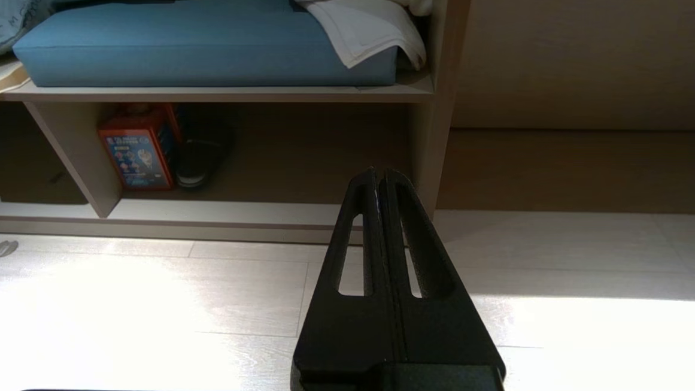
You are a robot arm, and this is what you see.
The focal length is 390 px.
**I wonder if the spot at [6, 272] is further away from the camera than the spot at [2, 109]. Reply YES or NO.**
NO

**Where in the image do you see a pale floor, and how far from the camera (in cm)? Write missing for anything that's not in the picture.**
[109, 312], 88.7 centimetres

